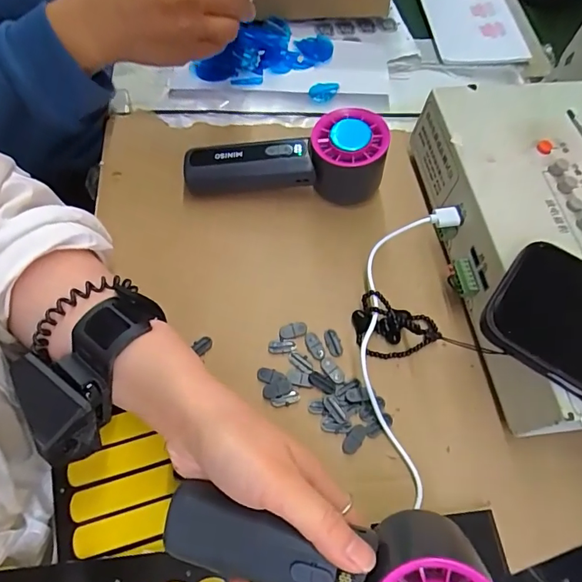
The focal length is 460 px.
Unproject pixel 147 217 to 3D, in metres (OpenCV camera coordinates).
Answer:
(-0.125, -0.065, 0.390)

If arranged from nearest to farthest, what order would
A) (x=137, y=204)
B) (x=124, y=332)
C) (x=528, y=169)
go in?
(x=124, y=332)
(x=528, y=169)
(x=137, y=204)

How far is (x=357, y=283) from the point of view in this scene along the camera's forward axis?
0.41 meters

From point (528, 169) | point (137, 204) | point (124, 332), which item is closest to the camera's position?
point (124, 332)

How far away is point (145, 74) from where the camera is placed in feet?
1.43

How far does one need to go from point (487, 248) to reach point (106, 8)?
0.32 meters

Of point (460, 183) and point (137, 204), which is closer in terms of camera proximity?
point (460, 183)

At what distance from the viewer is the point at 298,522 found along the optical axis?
20.8cm

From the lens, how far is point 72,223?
0.28m

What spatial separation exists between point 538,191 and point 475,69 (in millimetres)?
215

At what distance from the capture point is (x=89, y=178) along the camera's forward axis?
1.334 feet

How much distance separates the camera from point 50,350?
0.27 m

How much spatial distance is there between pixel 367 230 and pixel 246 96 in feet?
0.56

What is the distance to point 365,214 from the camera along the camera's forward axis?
379 mm

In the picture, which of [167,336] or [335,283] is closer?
[167,336]

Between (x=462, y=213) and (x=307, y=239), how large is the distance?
0.12 meters

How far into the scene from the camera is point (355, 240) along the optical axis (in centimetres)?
39.0

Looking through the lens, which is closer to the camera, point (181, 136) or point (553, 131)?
point (553, 131)

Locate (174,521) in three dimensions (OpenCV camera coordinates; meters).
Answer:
(-0.067, 0.133, 0.262)

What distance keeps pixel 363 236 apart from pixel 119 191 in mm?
212

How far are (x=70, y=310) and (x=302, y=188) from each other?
0.648ft

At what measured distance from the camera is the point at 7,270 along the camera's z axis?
258mm

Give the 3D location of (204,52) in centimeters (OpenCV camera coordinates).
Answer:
(-6.6, -18.2, 34.1)
